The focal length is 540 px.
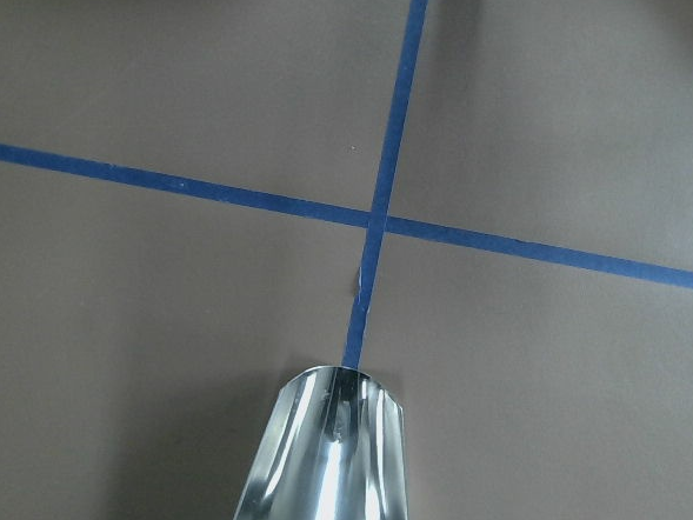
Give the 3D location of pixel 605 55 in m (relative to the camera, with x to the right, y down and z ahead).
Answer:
(0.160, -0.126, 0.334)

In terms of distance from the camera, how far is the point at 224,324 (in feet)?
1.071

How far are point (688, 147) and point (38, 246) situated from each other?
1.312 feet

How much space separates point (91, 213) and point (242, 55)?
131mm

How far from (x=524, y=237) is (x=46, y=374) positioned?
0.977 feet

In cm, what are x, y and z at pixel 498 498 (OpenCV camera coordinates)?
(9.2, 14.5, 32.7)

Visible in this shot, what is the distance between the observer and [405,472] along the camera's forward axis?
32.7cm

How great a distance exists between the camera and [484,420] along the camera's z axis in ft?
1.076

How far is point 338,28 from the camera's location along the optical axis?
13.04 inches

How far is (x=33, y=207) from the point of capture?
12.84 inches

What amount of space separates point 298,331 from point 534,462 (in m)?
0.165

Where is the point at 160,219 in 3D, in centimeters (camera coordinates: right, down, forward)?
(-11.1, -2.4, 32.7)

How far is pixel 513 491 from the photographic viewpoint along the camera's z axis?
327 millimetres

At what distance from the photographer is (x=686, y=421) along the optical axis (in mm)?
330

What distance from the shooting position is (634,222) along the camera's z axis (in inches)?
13.08

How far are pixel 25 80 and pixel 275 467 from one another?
0.888 feet

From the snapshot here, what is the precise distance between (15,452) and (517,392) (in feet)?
0.989

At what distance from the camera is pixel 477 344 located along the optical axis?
329 mm
